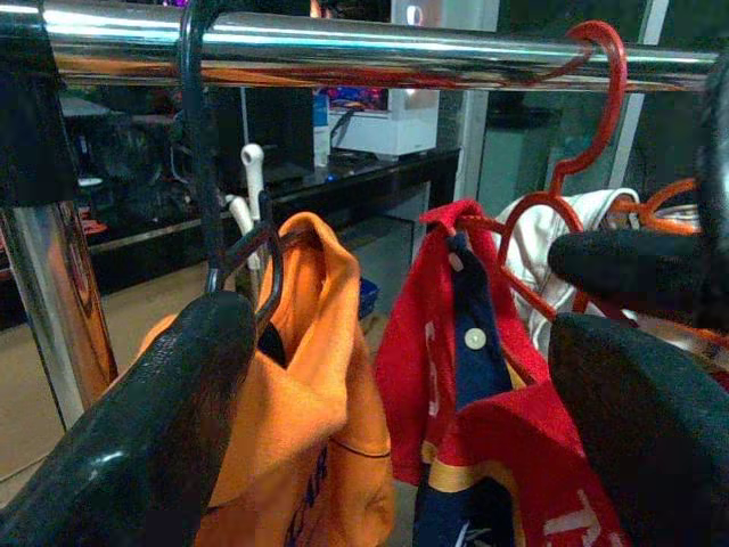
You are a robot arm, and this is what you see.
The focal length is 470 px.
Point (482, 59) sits 177 mm from the camera.
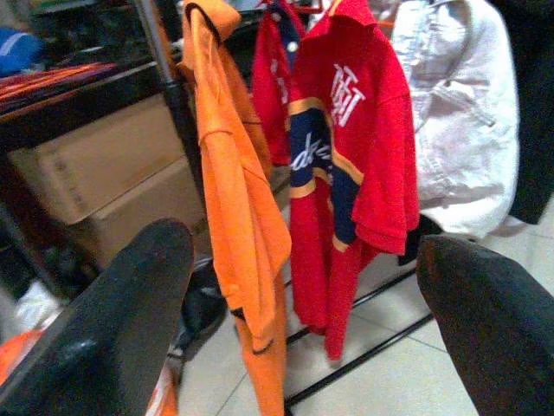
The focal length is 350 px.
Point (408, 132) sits 388 mm from the camera.
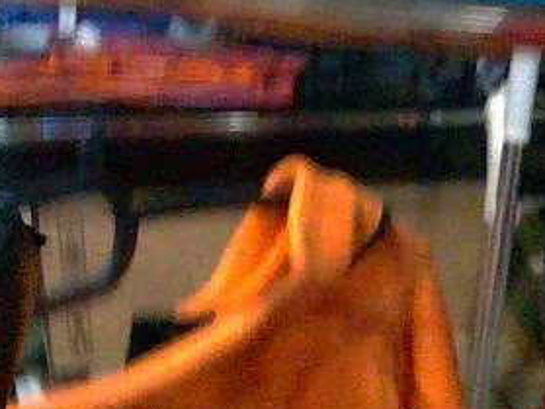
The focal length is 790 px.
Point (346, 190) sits 280 mm from the camera.
